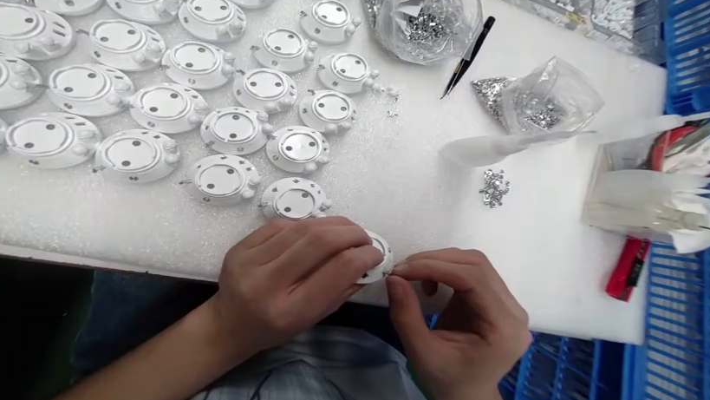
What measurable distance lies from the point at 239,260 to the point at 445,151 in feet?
0.599

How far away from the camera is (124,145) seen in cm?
14.7

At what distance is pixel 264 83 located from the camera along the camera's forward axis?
16.6 centimetres

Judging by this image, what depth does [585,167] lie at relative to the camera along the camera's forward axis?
0.916 feet

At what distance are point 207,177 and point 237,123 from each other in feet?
0.160

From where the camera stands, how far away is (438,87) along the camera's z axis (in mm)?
227

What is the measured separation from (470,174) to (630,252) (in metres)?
0.186

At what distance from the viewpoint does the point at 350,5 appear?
19.9 centimetres

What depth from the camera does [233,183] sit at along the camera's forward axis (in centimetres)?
16.5

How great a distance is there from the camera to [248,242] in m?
0.161

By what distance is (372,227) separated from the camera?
21.4cm

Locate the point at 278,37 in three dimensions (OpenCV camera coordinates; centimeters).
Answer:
(-5.3, -14.9, 16.6)

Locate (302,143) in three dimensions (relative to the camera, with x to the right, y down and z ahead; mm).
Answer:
(-36, -50, 177)

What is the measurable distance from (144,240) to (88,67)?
142 mm

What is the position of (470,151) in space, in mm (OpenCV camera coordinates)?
(82, -47, 198)

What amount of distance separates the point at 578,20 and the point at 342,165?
333mm

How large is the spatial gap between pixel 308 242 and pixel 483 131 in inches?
7.96

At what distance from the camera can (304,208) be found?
0.181m
